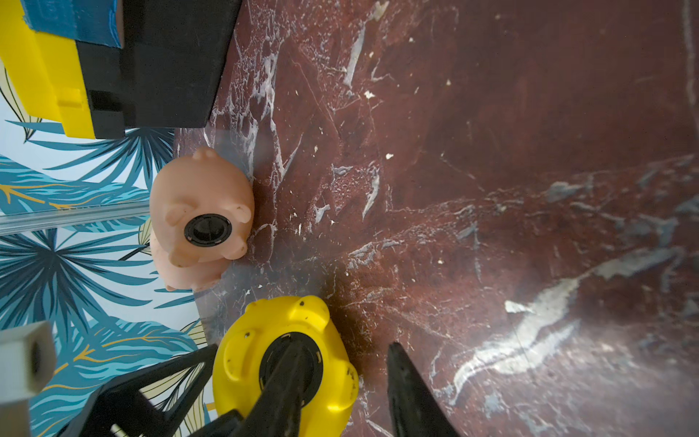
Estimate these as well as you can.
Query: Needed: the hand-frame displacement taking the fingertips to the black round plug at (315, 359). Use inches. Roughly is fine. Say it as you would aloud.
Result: Left one inch, down three inches and forward two inches.
